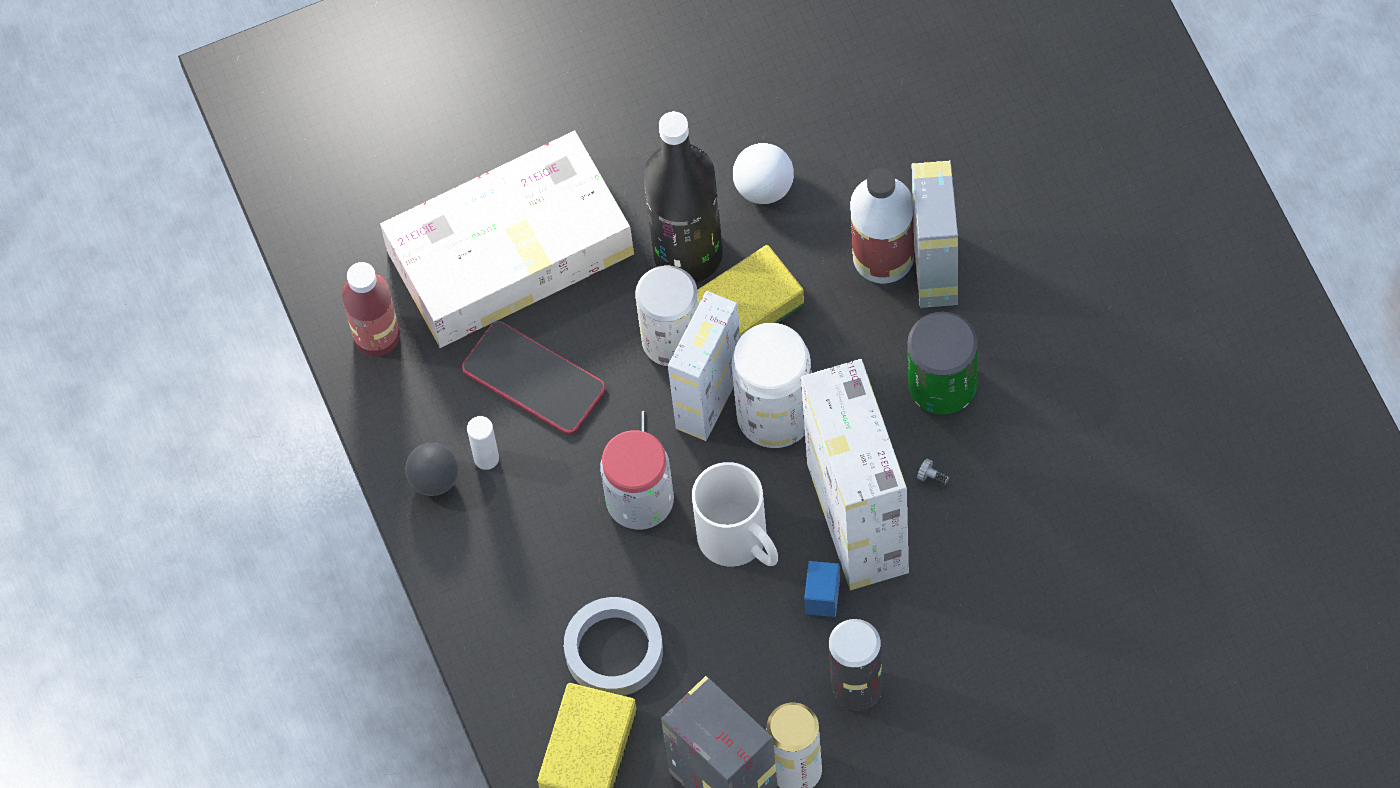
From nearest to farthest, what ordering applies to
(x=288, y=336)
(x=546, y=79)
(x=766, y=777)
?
(x=766, y=777) < (x=546, y=79) < (x=288, y=336)

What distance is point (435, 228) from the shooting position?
17.315ft

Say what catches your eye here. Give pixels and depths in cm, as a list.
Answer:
- box (717, 742): 491.6 cm
- phone (533, 377): 526.5 cm

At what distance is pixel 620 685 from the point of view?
5.095 metres

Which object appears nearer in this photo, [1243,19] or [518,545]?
[518,545]

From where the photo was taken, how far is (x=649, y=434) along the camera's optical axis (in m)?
5.119

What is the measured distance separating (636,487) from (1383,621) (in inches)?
31.33

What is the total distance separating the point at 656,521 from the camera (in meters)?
5.180

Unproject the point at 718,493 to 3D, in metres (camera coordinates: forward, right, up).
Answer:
(5.167, 0.020, -0.105)

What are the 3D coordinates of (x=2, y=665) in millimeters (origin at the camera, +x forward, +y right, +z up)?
(6039, -864, -336)

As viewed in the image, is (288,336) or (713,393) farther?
(288,336)

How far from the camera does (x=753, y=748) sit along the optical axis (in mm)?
4911

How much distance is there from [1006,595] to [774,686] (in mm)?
264

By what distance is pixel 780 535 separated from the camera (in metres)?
5.183

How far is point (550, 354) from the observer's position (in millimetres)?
5275

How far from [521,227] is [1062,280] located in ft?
1.935

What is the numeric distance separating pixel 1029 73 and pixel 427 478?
822mm

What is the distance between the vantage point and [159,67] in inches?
251.11
